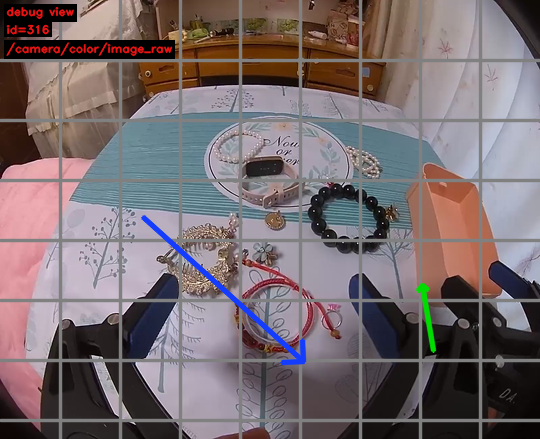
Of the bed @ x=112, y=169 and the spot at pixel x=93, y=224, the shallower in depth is the spot at pixel x=93, y=224.
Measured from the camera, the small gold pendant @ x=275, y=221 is 8 inches away.
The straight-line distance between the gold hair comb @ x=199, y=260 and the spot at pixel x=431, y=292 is 9 inches.
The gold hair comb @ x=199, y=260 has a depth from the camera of 7 inches.
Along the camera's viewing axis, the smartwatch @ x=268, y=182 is 9 inches out.
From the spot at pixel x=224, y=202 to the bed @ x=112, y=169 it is 8 inches.
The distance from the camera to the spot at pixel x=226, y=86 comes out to 17 inches.
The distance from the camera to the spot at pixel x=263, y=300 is 6 inches.
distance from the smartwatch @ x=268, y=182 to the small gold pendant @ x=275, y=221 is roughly 2 inches
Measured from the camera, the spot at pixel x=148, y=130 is 13 inches away.
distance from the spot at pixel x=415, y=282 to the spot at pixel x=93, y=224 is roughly 15 inches
